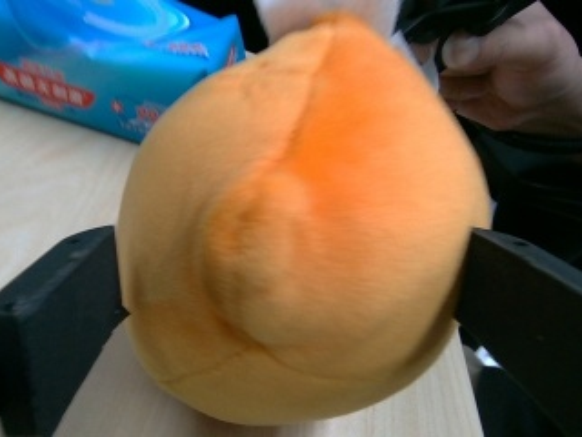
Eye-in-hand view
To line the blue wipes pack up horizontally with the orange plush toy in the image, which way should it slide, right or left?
Right
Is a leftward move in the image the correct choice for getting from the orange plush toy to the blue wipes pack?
Yes
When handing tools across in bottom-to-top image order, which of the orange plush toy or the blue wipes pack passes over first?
The orange plush toy
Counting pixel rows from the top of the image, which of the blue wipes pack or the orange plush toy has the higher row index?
The orange plush toy
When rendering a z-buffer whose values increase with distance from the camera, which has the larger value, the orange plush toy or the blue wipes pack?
The blue wipes pack
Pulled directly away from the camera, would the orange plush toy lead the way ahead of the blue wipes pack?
No
